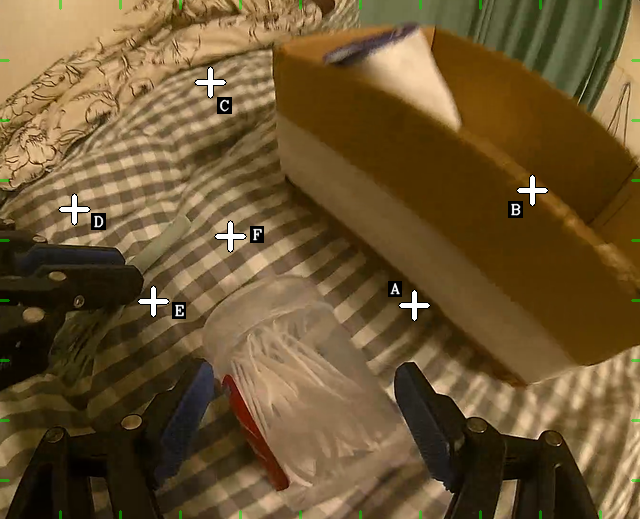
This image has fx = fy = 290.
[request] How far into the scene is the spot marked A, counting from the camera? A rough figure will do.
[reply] Approximately 17 cm.
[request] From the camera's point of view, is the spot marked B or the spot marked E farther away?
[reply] Looks like the spot marked E.
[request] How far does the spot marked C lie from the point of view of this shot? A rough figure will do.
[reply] It's about 27 cm away.
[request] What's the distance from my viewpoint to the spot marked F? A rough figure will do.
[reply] 17 cm, roughly.
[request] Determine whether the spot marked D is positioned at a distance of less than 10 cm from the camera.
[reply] no
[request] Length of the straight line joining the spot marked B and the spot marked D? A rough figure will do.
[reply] Somewhere around 26 cm.
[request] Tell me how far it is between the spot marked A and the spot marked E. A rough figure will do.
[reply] 15 cm
